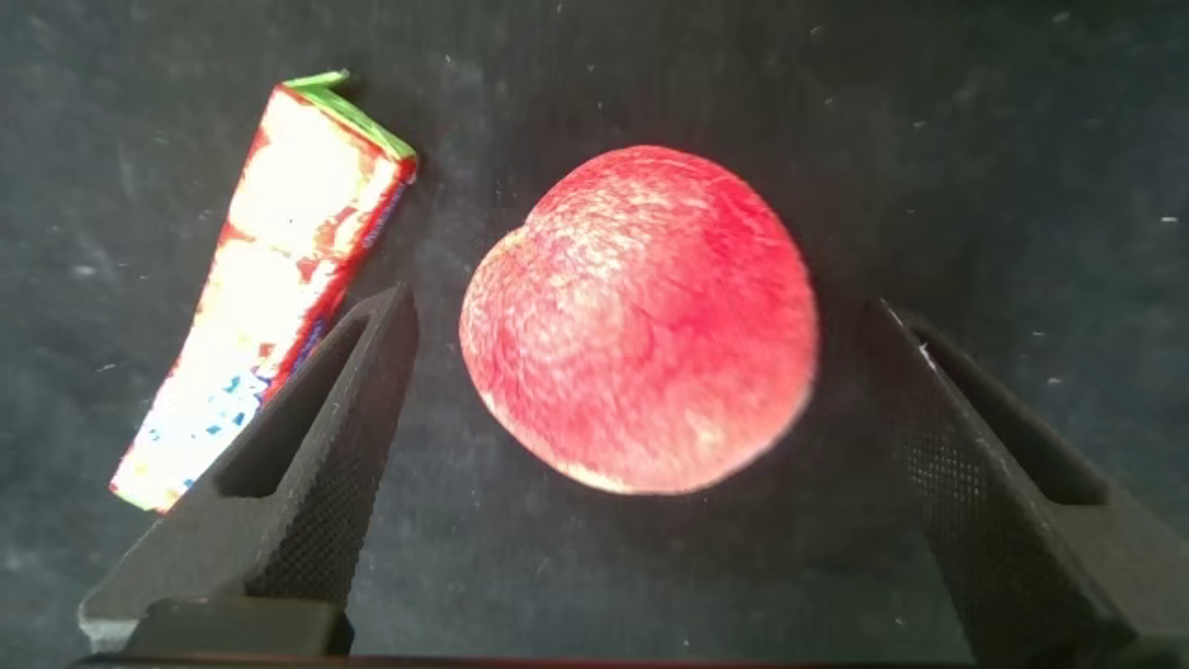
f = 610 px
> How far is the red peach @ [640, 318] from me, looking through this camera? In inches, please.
3.6
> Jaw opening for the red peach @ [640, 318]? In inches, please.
2.4
